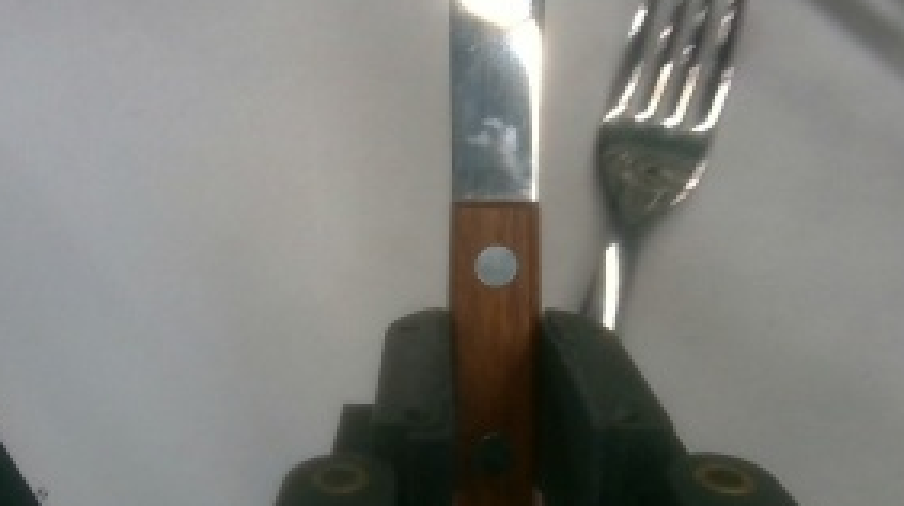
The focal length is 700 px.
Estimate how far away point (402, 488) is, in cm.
6.9
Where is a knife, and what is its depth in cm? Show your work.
Position in the image: (495, 357)
Edges: (455, 316), (538, 317)
Apparent size = sqrt((538 - 455)^2 + (317 - 316)^2) = 83 px
Real size: about 1.0 cm
Distance from the camera = focal length * real size / apparent size = 700 * 1.0 / 83 = 8.4 cm
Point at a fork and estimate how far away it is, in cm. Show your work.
Position in the image: (671, 88)
Edges: (609, 108), (711, 138)
Apparent size = sqrt((711 - 609)^2 + (138 - 108)^2) = 106 px
Real size: about 2.4 cm
Distance from the camera = focal length * real size / apparent size = 700 * 2.4 / 106 = 15.8 cm
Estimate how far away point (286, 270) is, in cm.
16.9
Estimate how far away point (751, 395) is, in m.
0.147
